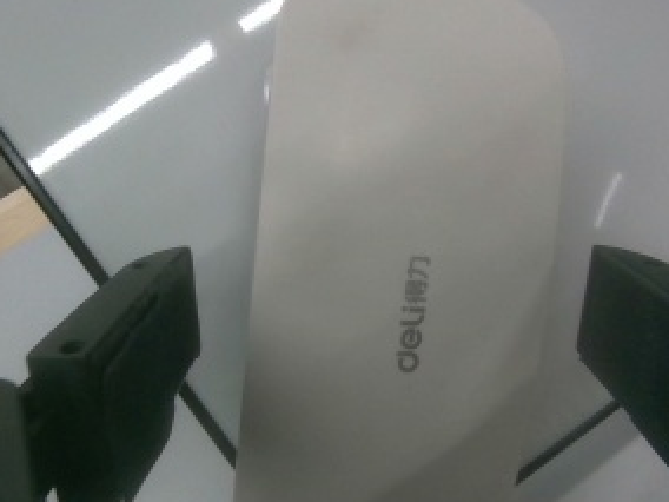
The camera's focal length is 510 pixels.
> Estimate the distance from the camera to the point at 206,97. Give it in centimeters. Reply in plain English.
The distance from the camera to the point at 206,97 is 11.5 cm.
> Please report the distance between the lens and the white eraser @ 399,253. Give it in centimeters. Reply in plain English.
The depth at the white eraser @ 399,253 is 8.5 cm.
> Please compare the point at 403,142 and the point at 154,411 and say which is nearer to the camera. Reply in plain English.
Checking the point at 403,142 against the point at 154,411, the one with less depth is the point at 154,411.
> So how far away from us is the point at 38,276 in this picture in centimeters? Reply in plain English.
The point at 38,276 appears at a camera distance of 28.1 cm.
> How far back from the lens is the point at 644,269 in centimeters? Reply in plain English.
The depth at the point at 644,269 is 8.5 cm.
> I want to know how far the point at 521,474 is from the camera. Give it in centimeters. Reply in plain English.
Seen from the camera, the point at 521,474 lies at a depth of 14.2 cm.
